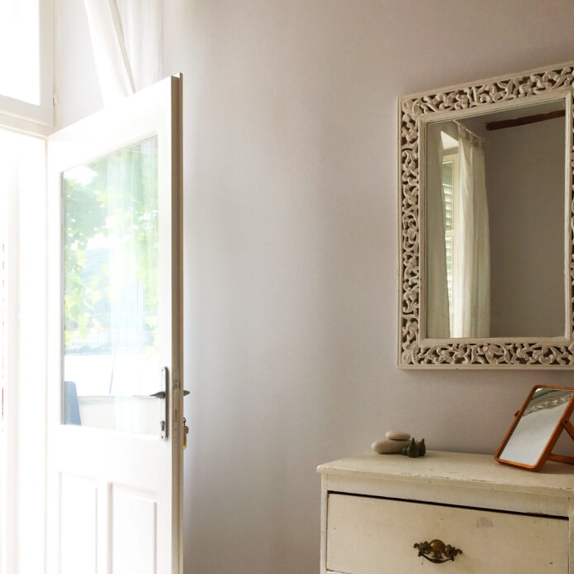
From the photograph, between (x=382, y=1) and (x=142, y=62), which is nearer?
(x=382, y=1)

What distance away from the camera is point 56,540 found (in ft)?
8.73

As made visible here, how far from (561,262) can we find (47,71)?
2156 mm

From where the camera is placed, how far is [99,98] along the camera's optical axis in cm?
290

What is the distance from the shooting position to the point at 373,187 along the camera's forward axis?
2209mm

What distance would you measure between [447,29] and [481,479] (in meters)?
1.27

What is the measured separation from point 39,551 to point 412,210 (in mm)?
1954

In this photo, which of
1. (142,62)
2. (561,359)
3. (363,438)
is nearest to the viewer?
(561,359)

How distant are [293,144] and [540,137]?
81cm

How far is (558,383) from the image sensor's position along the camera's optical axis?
185 cm

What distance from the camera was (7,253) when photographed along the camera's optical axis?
3.00 metres

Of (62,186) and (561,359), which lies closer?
(561,359)

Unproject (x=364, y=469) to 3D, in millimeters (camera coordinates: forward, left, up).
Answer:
(1706, -180, -425)

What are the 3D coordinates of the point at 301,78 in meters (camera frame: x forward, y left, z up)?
(2.39, -0.05, 0.68)

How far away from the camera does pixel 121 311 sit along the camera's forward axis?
243 cm

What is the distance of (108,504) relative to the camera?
2.39 metres

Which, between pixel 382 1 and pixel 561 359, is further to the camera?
pixel 382 1

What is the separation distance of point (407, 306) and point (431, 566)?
744 mm

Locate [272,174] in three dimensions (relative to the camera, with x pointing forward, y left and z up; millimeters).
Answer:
(2440, 47, 375)

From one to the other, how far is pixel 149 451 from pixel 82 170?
1087 millimetres

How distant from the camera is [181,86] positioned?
86.2 inches

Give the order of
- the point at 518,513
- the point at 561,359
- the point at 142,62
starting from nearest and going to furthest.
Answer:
1. the point at 518,513
2. the point at 561,359
3. the point at 142,62

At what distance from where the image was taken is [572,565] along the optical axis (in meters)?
1.43
